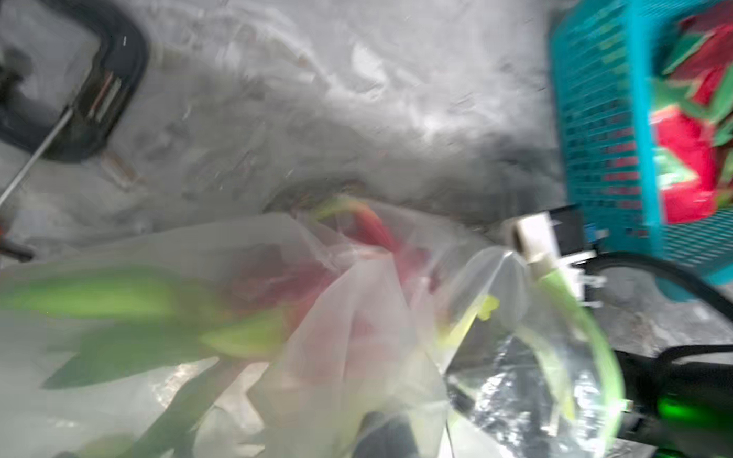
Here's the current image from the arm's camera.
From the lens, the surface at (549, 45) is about 12.9 in away.
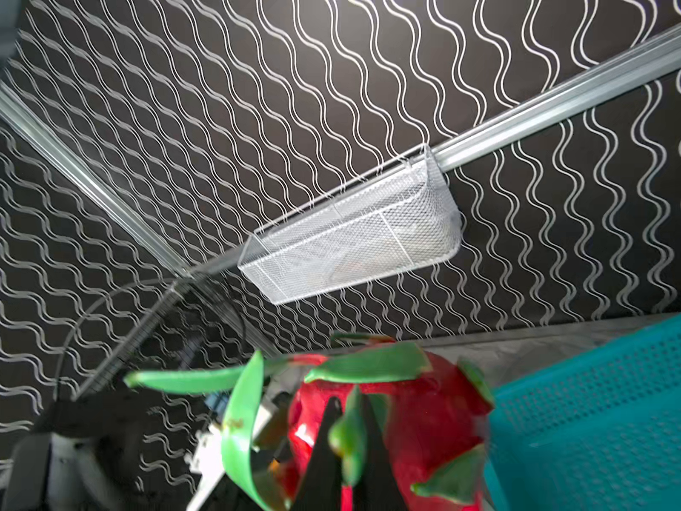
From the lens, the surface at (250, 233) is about 26.8 in away.
